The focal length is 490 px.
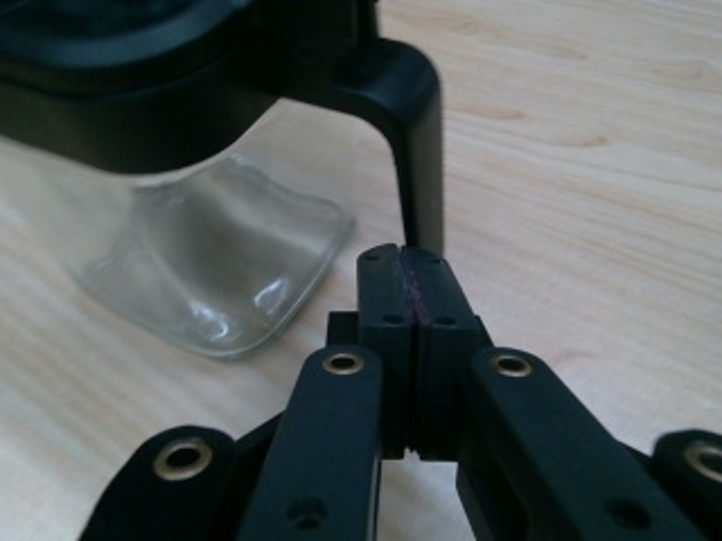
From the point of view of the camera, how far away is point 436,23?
24.5cm

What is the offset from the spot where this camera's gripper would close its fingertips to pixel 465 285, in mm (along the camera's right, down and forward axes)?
(23, -2, 34)

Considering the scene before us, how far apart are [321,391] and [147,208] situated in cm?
12.9

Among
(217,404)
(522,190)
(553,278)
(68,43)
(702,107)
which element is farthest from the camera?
(702,107)

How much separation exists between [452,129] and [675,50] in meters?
0.123

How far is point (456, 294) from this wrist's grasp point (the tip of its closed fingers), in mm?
26

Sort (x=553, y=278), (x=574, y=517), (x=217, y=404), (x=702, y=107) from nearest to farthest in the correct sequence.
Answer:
(x=574, y=517) < (x=217, y=404) < (x=553, y=278) < (x=702, y=107)

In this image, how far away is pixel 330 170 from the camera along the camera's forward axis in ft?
0.588

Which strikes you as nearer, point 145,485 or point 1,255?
point 145,485

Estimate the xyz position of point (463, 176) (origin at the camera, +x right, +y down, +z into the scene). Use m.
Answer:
(0.037, -0.033, 0.176)

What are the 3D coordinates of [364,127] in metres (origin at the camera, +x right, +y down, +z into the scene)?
(0.001, -0.057, 0.194)

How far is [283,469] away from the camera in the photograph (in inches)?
2.08

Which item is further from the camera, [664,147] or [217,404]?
[664,147]

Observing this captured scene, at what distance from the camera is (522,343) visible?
0.134 meters

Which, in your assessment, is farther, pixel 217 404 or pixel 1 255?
pixel 1 255

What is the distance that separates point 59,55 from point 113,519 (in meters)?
0.065

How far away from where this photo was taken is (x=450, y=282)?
92 millimetres

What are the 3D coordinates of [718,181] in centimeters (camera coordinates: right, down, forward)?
(12.6, -3.1, 17.2)

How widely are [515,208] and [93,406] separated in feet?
0.457

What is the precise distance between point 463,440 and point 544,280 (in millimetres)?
83

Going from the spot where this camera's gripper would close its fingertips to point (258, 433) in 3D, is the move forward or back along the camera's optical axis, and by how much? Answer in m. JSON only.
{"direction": "back", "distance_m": 0.044}

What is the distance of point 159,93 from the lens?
0.076 meters

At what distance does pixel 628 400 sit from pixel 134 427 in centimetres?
12.4

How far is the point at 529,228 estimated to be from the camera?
0.160 metres

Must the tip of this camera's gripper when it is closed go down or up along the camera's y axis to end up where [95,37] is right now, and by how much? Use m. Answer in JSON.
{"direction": "up", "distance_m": 0.042}

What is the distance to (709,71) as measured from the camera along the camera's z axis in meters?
0.215

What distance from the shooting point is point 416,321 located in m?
0.082
